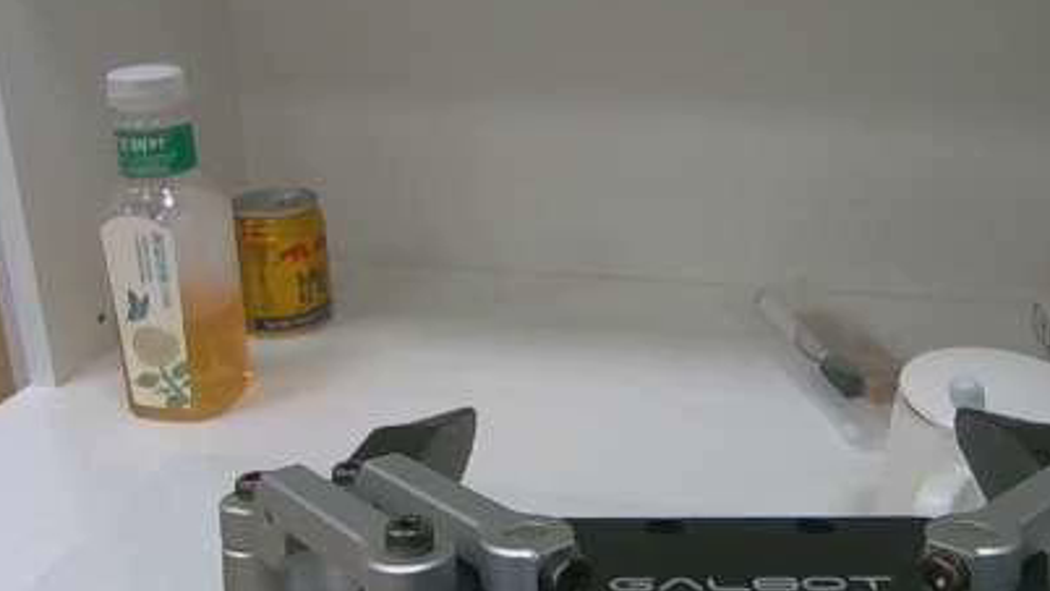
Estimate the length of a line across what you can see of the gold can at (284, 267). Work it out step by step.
True size ~ 9.7 cm
Edge pixels: (276, 190), (292, 330)
Size in pixels = sqrt((292 - 276)**2 + (330 - 190)**2) = 141 px
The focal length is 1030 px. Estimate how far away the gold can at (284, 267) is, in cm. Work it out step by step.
Depth = focal length * true size / size in pixels = 1030 * 9.7 / 141 = 70.9 cm
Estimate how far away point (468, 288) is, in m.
0.798
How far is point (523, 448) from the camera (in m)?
0.581
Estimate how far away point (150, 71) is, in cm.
56.6
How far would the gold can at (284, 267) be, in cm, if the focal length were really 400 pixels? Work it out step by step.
Depth = focal length * true size / size in pixels = 400 * 9.7 / 141 = 27.5 cm
